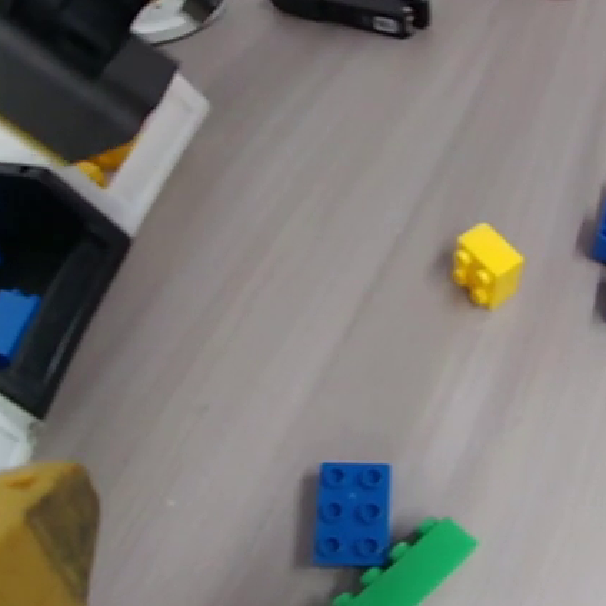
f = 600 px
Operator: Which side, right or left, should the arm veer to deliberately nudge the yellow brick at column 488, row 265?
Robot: right
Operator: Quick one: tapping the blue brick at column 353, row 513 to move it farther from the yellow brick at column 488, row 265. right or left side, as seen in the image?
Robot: right
